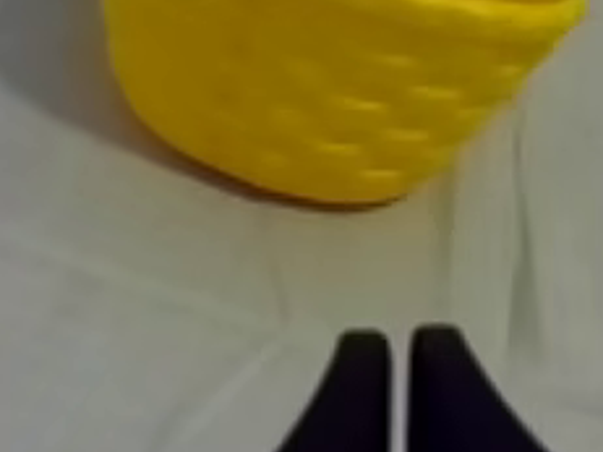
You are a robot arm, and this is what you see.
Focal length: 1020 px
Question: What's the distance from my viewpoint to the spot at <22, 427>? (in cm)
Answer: The spot at <22, 427> sits about 31.9 centimeters away.

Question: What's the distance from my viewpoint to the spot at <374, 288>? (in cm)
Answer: The spot at <374, 288> sits about 40.1 centimeters away.

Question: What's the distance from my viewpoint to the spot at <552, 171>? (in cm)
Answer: The spot at <552, 171> sits about 48.2 centimeters away.

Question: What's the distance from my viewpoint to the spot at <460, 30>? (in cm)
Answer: The spot at <460, 30> sits about 34.0 centimeters away.

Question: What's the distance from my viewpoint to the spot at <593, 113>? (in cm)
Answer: The spot at <593, 113> sits about 52.7 centimeters away.

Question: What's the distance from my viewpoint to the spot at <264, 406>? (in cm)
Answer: The spot at <264, 406> sits about 34.8 centimeters away.

